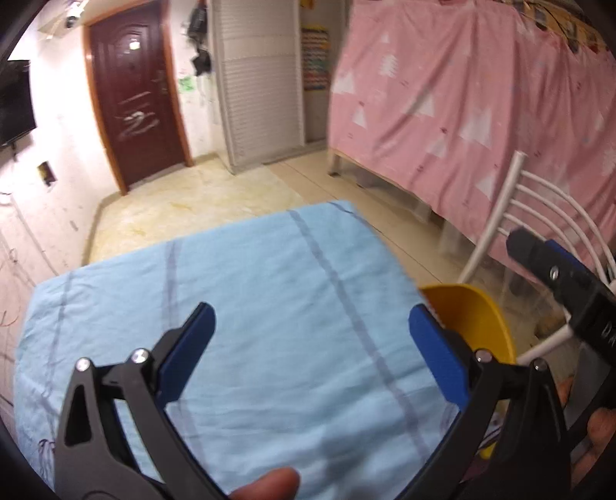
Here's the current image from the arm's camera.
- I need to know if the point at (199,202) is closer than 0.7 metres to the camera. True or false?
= false
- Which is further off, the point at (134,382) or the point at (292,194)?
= point at (292,194)
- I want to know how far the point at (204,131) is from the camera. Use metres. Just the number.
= 2.13
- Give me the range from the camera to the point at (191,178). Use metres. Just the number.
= 2.03
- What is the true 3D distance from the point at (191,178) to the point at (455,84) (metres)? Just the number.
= 2.25
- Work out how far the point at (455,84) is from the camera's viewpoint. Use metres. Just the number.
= 0.85
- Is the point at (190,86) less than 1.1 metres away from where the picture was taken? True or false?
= false
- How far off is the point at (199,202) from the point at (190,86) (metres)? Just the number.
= 1.25
